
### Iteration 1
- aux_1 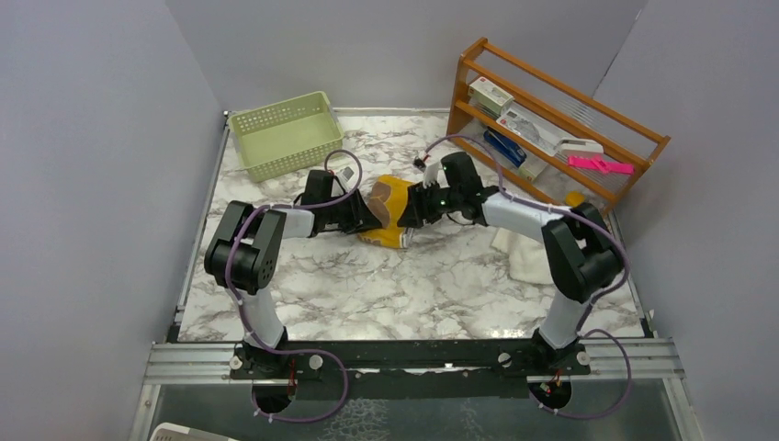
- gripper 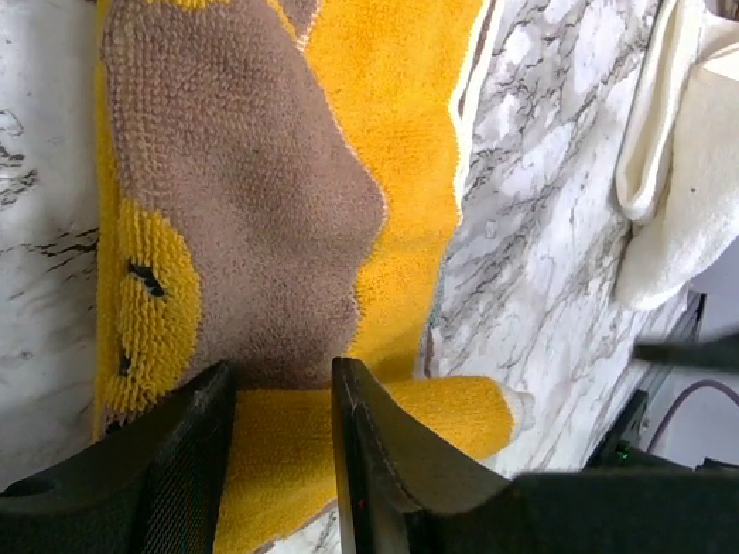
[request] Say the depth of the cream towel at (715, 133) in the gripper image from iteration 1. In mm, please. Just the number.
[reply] 400
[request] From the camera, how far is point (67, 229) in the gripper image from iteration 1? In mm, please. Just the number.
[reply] 111

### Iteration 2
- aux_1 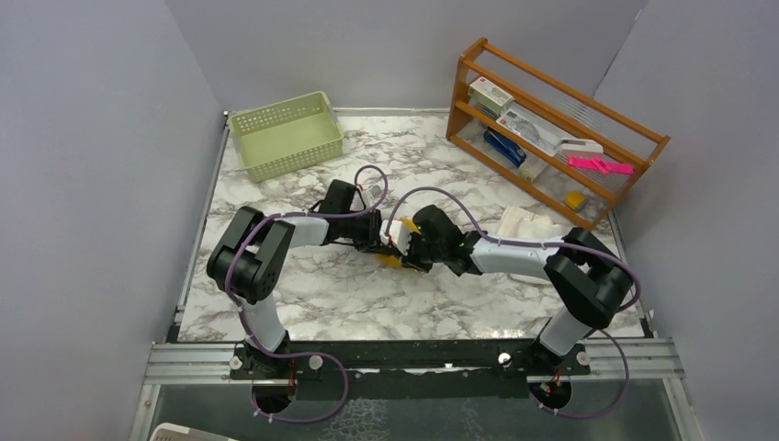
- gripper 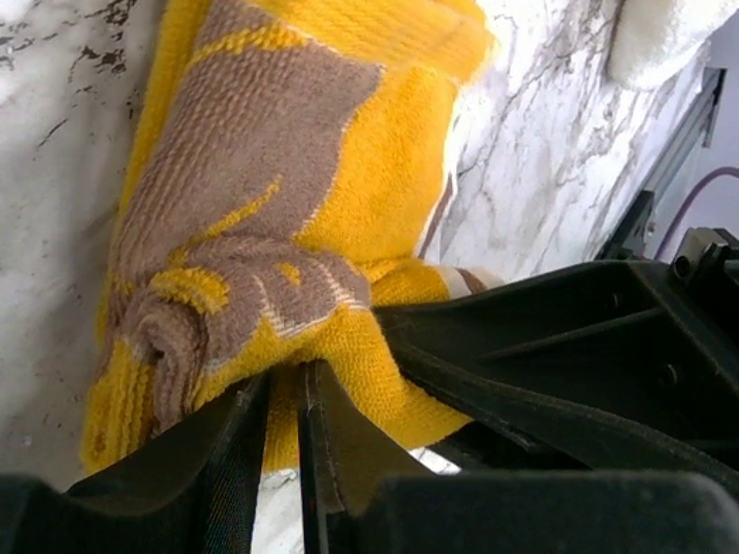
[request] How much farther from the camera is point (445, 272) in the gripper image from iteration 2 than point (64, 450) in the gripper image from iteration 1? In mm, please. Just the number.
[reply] 80
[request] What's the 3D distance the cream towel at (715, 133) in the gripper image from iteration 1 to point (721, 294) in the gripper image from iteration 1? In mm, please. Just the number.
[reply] 423
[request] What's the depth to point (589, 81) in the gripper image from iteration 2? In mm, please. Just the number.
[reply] 345
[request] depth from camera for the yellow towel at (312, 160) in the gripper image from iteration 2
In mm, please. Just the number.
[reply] 144
